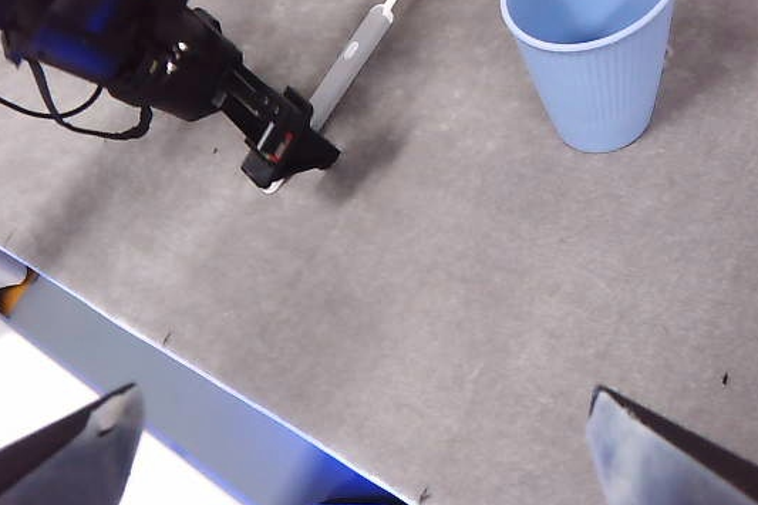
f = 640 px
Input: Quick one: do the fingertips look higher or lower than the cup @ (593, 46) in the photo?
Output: lower
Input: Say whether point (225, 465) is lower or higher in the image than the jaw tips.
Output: lower
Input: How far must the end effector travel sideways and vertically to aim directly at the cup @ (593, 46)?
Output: right: 10 cm, then up: 6 cm
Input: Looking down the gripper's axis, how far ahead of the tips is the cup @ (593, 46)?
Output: around 19 cm
